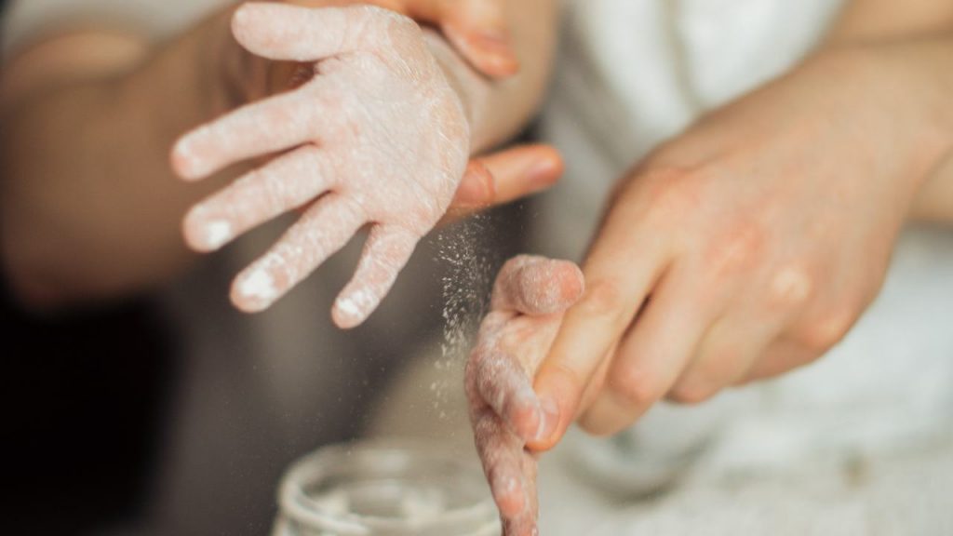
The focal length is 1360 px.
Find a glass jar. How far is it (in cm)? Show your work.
Position in the image: (385, 494)
Edges: (280, 492), (489, 496)
Size in pixels = √((489 - 280)² + (496 - 492)²) = 209 px
Real size ≈ 8.3 cm
Depth = focal length · real size / size in pixels = 1360 · 8.3 / 209 = 54.0 cm
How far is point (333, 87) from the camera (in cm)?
44.4
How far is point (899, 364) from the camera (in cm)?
81.0
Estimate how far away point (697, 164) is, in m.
0.61
